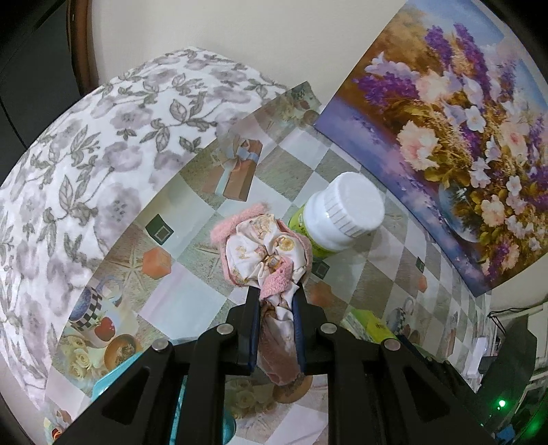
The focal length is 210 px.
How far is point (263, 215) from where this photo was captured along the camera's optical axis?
0.123m

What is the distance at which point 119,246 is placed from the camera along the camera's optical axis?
155 millimetres

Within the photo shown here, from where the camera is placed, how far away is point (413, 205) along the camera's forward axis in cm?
31.5

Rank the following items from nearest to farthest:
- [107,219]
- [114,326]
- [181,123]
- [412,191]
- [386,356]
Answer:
[386,356] → [114,326] → [107,219] → [181,123] → [412,191]

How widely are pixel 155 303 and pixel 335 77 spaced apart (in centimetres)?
44.2

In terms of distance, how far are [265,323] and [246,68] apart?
1.483ft

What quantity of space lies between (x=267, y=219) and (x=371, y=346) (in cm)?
8.6

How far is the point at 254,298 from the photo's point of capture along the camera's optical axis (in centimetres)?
9.8

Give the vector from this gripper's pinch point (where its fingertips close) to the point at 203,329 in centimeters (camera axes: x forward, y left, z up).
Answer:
(4.6, 6.5, -5.4)

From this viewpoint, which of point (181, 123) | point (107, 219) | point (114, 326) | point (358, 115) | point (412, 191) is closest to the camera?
point (114, 326)

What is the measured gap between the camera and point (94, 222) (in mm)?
169

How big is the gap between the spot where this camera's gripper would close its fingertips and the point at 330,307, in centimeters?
12.2

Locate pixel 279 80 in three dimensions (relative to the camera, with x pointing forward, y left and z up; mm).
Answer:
(343, -14, 314)

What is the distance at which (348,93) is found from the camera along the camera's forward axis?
0.811ft

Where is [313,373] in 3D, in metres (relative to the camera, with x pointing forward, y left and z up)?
(0.066, -0.015, -0.052)

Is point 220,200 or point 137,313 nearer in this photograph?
point 137,313

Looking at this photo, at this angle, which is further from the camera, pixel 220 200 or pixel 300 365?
pixel 220 200

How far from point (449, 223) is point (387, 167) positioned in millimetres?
168

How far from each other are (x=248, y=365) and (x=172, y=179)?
184 millimetres

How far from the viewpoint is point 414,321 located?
25.2cm

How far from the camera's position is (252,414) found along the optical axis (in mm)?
157

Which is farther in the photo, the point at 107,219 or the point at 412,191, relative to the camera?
the point at 412,191

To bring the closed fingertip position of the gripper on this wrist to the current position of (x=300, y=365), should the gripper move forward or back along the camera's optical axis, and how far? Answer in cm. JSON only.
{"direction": "back", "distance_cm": 6.2}

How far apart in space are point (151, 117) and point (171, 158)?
0.304 ft

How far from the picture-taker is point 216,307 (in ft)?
0.615

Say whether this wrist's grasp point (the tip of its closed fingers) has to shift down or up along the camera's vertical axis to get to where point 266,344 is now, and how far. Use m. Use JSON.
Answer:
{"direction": "down", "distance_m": 0.023}

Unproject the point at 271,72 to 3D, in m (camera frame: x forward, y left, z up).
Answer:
(0.336, 0.003, 0.332)
